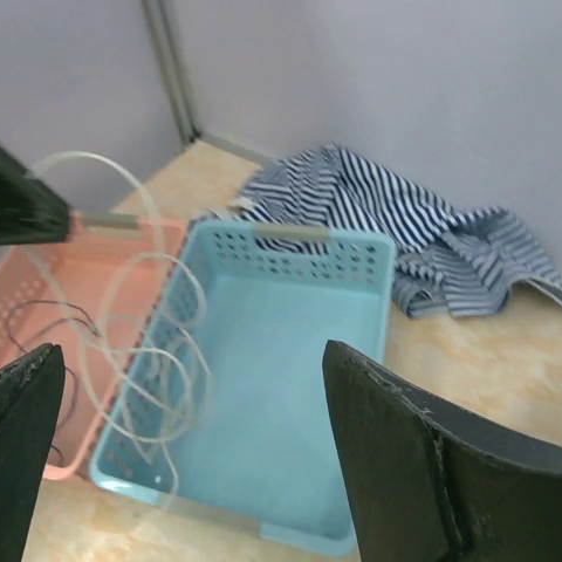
Query: The blue basket @ (x=299, y=295), relative to the gripper: left side or right side?
A: left
B: right
Result: B
Query: Would the hand remain short of the blue basket @ (x=299, y=295) following a 100mm forward move along its axis?
A: Yes
B: No
Result: A
